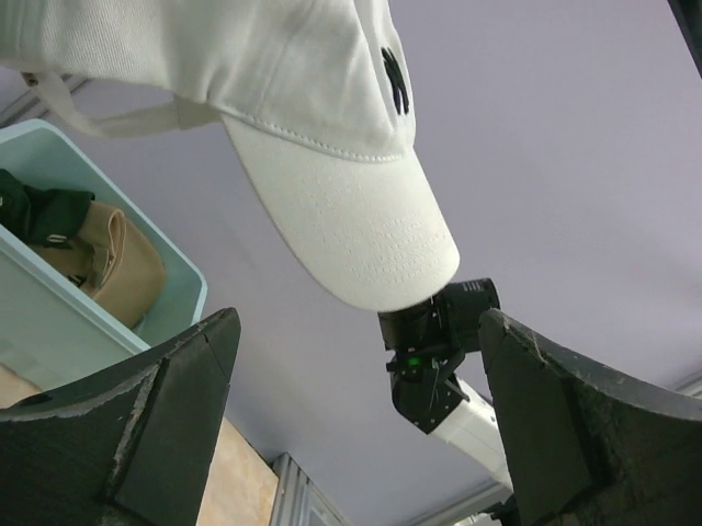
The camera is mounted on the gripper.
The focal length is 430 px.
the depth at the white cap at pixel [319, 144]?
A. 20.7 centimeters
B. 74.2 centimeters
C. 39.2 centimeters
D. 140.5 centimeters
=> A
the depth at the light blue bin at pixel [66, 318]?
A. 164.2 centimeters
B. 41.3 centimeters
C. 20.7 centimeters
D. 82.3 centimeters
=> B
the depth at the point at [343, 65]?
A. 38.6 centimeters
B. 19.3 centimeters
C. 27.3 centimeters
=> B
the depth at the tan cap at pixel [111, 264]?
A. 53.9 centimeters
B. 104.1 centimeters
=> A
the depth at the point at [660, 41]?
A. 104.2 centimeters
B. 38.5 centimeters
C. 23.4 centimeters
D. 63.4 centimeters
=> D
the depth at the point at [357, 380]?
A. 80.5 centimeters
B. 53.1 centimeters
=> A
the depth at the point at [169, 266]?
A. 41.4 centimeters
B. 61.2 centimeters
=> B
